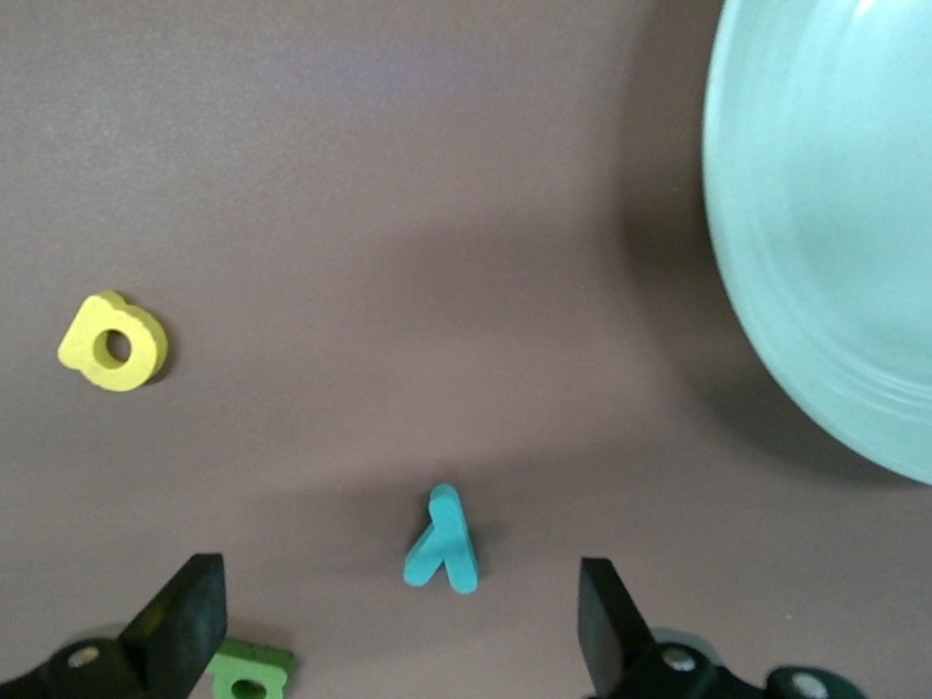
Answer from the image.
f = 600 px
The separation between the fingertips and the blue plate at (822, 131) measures 16.0 cm.
